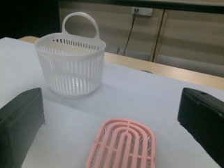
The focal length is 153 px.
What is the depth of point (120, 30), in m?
1.474
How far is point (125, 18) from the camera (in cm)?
139.3
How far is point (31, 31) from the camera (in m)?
1.568
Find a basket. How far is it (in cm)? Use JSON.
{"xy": [71, 68], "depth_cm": 26.1}
